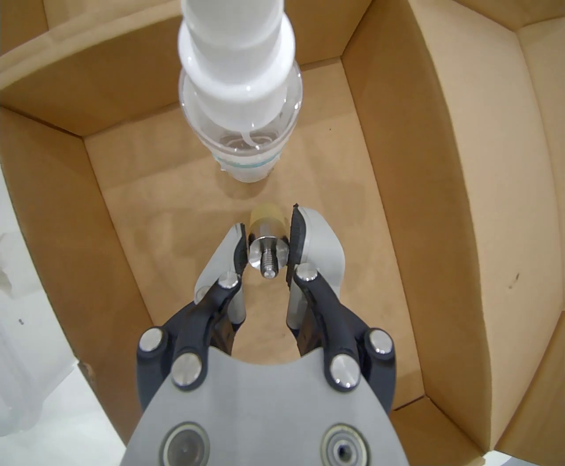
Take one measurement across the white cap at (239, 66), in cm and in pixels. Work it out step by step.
Physical span: about 2.5 cm
Endpoints: (182, 66), (291, 66)
Apparent span = 291 - 182 = 109 px
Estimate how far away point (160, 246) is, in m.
0.157
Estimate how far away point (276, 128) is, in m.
0.069
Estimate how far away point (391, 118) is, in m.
0.131
